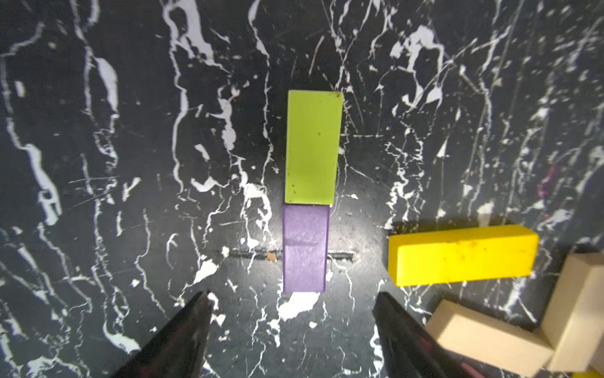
For a two-finger grasp, how wide is the yellow block located at (461, 255), in cm? Answer in a sentence. The width of the yellow block located at (461, 255) is 3.3 centimeters.
Tell me the distance between the camera and the yellow block located at (461, 255). Report lengths in cm. Answer in a sentence. The depth of the yellow block located at (461, 255) is 13.8 centimeters.
